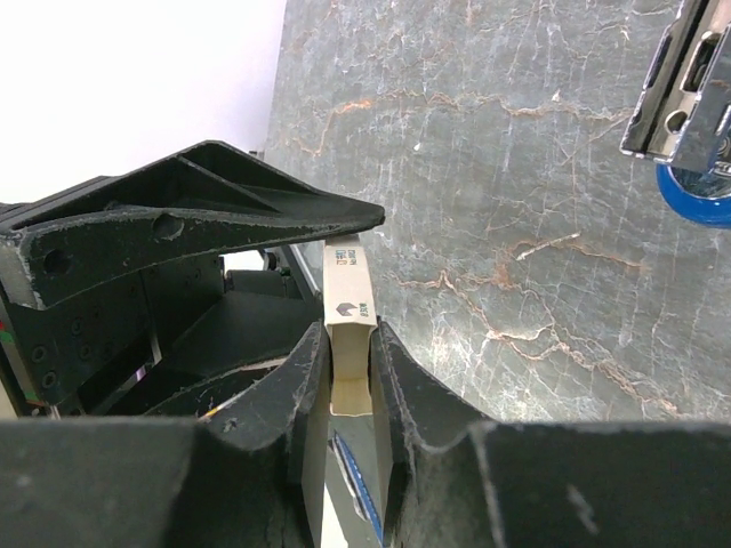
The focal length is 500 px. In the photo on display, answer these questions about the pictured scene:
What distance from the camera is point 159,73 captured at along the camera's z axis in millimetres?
612

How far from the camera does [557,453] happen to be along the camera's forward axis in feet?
0.107

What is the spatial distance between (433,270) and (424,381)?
179 millimetres

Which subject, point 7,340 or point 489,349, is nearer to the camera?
point 7,340

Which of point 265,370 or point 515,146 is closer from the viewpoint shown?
point 265,370

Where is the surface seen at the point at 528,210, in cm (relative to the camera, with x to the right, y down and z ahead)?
(6.8, -2.6, 20.7)

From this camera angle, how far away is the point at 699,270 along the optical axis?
14.4 cm

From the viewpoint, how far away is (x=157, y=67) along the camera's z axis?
608 mm

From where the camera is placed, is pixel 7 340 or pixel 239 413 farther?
pixel 7 340

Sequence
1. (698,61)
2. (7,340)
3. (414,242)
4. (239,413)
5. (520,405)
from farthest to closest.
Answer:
(414,242) > (520,405) > (7,340) > (698,61) > (239,413)

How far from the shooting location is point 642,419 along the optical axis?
0.160 metres

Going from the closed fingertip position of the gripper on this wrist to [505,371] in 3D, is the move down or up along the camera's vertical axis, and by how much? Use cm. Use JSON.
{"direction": "down", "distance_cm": 2.6}

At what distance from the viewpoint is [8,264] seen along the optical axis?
0.414 feet

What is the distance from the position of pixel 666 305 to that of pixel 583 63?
93mm

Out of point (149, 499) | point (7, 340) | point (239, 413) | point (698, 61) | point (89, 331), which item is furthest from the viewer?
point (89, 331)

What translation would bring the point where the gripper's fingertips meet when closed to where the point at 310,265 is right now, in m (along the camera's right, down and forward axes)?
(-0.048, -0.025, 0.320)

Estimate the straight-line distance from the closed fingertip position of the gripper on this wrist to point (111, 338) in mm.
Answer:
87

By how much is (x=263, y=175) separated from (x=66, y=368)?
0.099 metres

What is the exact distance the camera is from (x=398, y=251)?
310 millimetres

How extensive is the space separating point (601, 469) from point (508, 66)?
22.0 centimetres

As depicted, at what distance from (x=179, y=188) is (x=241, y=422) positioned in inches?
5.03

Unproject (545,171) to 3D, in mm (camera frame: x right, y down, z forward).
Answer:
(72, -41, 199)

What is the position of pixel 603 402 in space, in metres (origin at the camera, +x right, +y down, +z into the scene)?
(0.083, 0.045, 0.172)

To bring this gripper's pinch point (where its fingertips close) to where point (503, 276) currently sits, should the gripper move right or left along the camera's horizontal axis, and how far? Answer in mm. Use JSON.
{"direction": "right", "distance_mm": 65}

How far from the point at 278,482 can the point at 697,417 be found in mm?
143

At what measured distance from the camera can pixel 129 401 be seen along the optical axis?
175 millimetres

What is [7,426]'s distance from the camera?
3.3 centimetres
